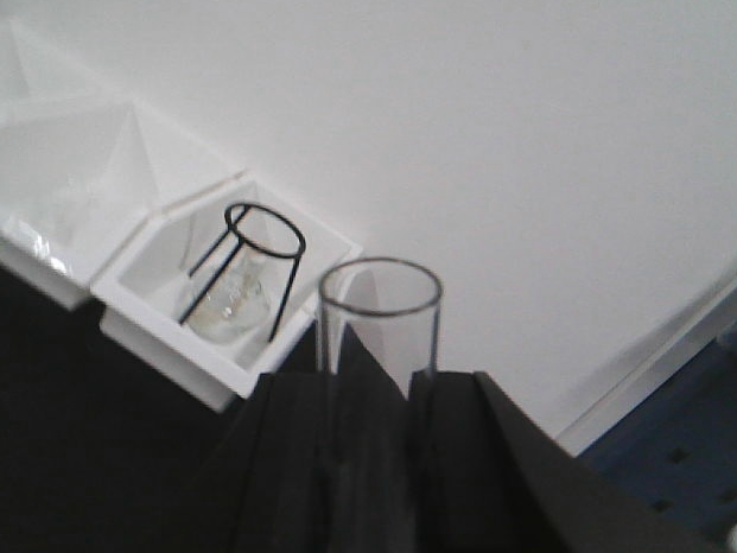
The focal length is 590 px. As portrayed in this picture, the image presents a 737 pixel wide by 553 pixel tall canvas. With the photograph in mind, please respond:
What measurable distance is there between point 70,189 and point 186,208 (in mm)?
169

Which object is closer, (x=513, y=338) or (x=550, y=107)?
(x=550, y=107)

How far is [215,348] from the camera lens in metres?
0.550

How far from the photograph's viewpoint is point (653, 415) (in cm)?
62.0

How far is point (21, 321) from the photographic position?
0.475 metres

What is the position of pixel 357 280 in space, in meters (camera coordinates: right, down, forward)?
(-0.002, 0.001, 0.109)

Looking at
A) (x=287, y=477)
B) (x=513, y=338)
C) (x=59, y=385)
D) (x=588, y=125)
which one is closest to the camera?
(x=287, y=477)

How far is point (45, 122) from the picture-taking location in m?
0.537

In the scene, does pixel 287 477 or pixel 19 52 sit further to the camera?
pixel 19 52

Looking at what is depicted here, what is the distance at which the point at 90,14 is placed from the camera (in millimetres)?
621

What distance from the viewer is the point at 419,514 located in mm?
90

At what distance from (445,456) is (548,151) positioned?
53.5 cm

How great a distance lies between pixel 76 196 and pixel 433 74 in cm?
38.5

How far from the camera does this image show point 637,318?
0.619 m

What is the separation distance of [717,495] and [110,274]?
0.640 metres

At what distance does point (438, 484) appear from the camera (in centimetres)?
8.4

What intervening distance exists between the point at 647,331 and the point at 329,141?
38.8 centimetres

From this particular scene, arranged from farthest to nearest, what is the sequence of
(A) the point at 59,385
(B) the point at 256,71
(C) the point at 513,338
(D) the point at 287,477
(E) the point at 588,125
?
(C) the point at 513,338 → (B) the point at 256,71 → (E) the point at 588,125 → (A) the point at 59,385 → (D) the point at 287,477

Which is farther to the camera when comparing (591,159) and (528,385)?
(528,385)

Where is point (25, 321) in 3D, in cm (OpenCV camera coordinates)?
(-27.4, 3.5, 47.7)

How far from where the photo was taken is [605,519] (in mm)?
69

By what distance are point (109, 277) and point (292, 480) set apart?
0.433 m

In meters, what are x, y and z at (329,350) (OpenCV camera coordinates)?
(-0.007, 0.013, 0.106)
